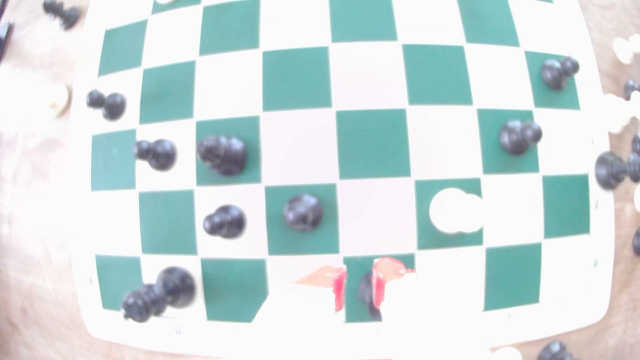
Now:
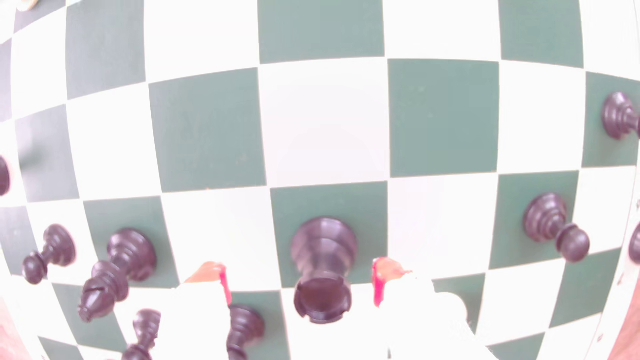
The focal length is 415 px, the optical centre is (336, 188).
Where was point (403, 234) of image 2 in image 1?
[422, 141]
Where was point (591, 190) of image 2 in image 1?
[551, 124]
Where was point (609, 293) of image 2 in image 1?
[589, 217]
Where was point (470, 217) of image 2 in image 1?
[465, 132]
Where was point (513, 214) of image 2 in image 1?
[495, 134]
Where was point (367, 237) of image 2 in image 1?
[399, 141]
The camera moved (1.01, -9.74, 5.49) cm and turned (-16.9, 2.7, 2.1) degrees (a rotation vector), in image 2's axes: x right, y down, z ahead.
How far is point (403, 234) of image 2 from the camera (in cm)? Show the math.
Same point in image 1: (422, 141)
Lens distortion: small
Without the rotation = (422, 141) rotated by (16.9, -2.7, -2.1) degrees = (404, 7)
Disparity in y = 7 - 234 = -227 px
Pixels from centre = 7 - 188 = -181 px
Depth = (focal length * move down - pixels from centre * move ahead) / disparity = (415 * (-9.74) - (-181) * 5.49) / (-227) = (-4042.1 - (-993.69)) / (-227) = -3048.41 / (-227) = 13.4 cm
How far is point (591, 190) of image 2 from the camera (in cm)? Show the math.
Same point in image 1: (551, 124)
Lens distortion: too large to triangulate
Depth by eye ≈ 12.9 cm
